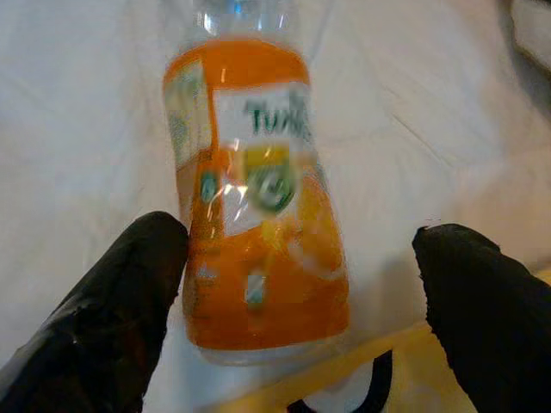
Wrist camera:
relative depth the spot at (477, 206) wrt the spot at (57, 289):
22 millimeters
foreground pick, the spot at (154, 140) vs the spot at (529, 299):
the spot at (529, 299)
est. distance the spot at (477, 206) to the spot at (50, 119):
183 millimeters
the spot at (210, 46) depth (from camera):
109 millimeters
measured depth of the spot at (430, 210):
147 millimeters
the spot at (50, 119) distance from viewpoint:
142 millimeters
the spot at (430, 210) to the spot at (529, 299) dist:
88 millimeters
